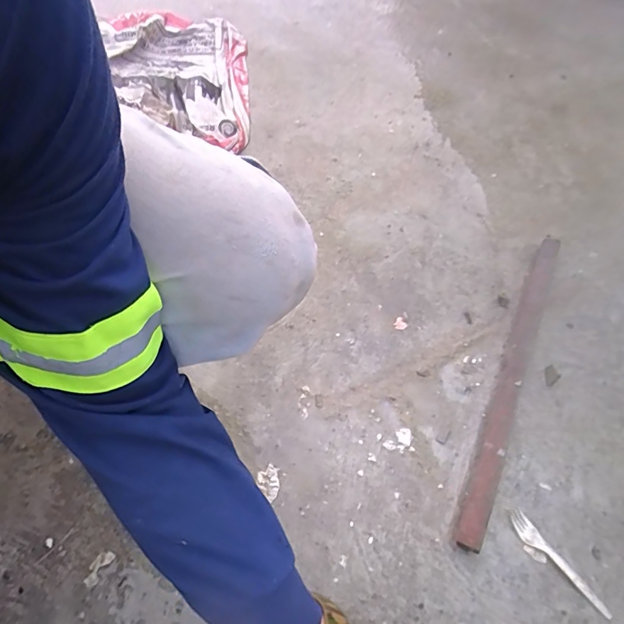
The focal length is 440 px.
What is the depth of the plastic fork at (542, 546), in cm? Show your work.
Edges: (510, 511), (608, 619)
True span ≈ 18.5 cm
Apparent span = √((608 − 510)² + (619 − 511)²) = 146 px
Depth = focal length × true span ÷ apparent span = 440 × 18.5 ÷ 146 = 55.8 cm
